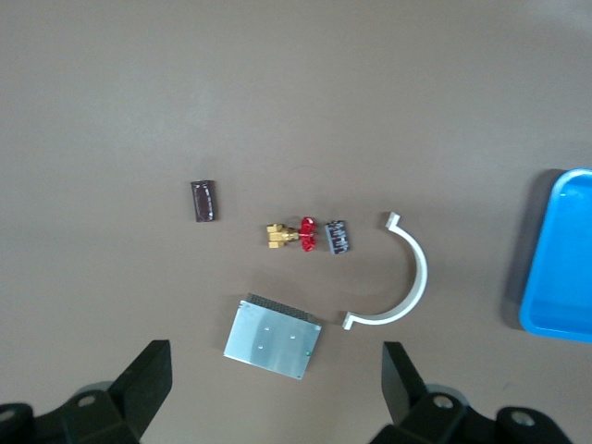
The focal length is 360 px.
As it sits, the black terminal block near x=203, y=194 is 1.9 cm tall.
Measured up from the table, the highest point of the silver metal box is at 3.8 cm.
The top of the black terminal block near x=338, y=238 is 2.8 cm above the table.
